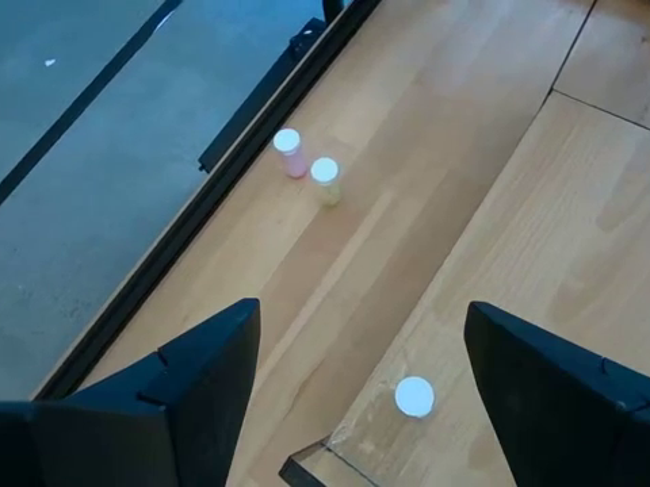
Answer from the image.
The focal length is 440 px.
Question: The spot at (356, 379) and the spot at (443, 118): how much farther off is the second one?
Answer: 86 millimeters

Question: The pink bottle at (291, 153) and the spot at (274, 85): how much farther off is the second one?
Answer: 540 millimeters

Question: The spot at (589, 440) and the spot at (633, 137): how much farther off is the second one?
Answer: 348 millimeters

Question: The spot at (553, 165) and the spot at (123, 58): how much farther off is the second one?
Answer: 1314 millimeters

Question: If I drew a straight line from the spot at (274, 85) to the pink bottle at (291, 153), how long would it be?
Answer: 605 millimeters

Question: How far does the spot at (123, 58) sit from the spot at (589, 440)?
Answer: 2009 millimeters

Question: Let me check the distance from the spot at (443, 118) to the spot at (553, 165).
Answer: 136 millimeters

